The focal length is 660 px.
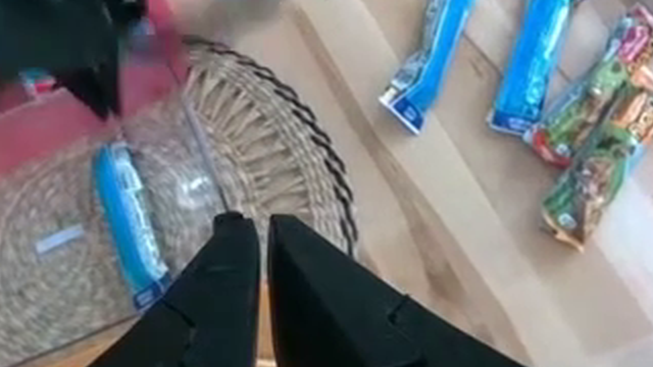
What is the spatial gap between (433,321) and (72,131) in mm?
465

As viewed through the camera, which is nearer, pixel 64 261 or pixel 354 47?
pixel 64 261

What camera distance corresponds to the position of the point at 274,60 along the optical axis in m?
0.523

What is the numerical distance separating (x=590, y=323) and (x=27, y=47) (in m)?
0.369

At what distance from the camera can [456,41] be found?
51.1cm

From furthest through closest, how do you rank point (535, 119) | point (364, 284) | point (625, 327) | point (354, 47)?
point (354, 47) → point (535, 119) → point (625, 327) → point (364, 284)

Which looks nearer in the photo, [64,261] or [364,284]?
[364,284]

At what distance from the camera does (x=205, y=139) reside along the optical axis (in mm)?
498

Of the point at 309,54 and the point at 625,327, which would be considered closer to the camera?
the point at 625,327

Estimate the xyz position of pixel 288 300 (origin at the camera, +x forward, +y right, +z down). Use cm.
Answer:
(9.0, -0.5, 1.5)

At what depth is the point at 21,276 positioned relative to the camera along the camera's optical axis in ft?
1.529

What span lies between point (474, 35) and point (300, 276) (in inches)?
18.35

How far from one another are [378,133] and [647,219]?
178 millimetres

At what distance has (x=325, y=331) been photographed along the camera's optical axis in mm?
77

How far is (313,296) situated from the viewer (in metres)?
0.080

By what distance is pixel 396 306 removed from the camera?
0.078 metres

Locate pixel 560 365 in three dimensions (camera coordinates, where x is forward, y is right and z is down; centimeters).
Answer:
(43.6, 13.6, 10.8)

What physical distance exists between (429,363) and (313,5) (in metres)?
0.502

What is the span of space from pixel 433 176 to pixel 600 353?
0.145m

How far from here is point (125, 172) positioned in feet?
1.521

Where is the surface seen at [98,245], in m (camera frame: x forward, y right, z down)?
(0.471, -0.167, 0.046)

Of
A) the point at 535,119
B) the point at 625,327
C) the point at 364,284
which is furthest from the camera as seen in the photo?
the point at 535,119

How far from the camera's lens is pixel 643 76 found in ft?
1.559
